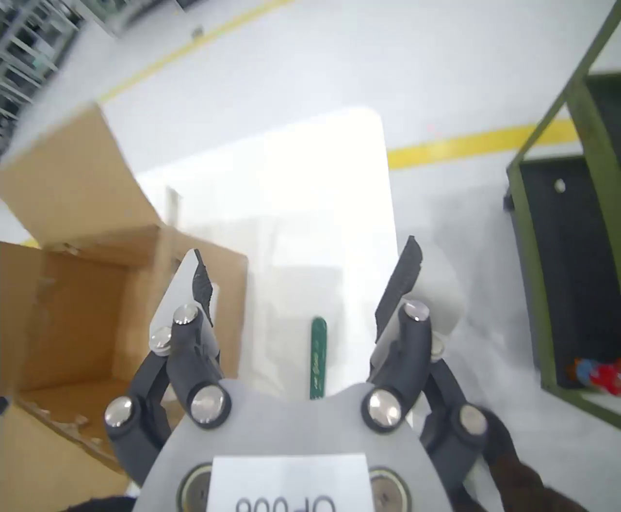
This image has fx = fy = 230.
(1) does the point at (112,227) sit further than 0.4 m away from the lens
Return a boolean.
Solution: false
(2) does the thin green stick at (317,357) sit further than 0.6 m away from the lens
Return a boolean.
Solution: false
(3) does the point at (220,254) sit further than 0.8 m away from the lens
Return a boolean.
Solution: false
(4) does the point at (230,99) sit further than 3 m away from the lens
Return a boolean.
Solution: false
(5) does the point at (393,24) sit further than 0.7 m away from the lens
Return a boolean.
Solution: true
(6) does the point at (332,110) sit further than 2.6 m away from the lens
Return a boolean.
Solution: false
